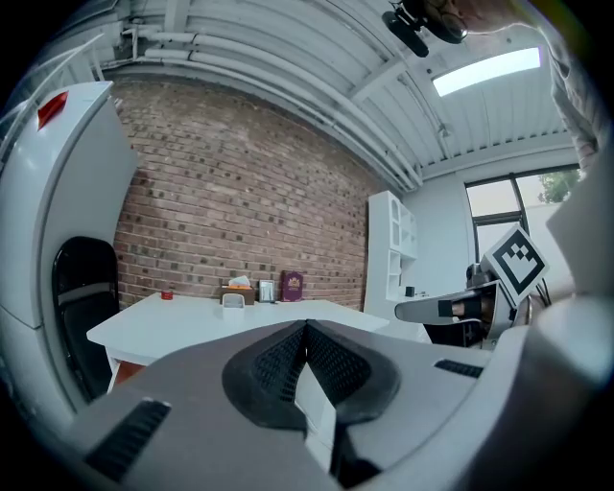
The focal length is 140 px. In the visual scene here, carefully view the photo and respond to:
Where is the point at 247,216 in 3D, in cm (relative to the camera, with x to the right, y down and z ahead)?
(-42.3, -21.2, 95.6)

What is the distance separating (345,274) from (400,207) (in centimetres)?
113.9

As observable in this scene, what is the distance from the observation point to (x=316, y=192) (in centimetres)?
130.0

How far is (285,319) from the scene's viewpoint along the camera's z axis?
667 mm

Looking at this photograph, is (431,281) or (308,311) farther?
(431,281)

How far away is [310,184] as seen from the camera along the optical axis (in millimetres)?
1270

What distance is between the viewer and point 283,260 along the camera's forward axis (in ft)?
3.555

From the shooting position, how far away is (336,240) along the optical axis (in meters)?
1.394

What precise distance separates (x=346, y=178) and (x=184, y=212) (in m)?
1.585

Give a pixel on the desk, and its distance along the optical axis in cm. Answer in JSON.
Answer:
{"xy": [182, 321], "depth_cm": 41.6}

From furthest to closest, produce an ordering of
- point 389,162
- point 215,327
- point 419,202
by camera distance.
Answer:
point 419,202 > point 389,162 > point 215,327

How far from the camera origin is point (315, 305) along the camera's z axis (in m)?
1.008

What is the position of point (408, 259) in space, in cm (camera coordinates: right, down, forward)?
(147.8, 18.9, 187.9)

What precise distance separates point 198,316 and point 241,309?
7.82 inches

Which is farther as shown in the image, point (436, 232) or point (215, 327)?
point (436, 232)

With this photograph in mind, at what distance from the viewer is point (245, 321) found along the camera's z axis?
56.6 centimetres

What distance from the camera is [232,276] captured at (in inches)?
34.55

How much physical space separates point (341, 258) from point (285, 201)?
75.6 cm
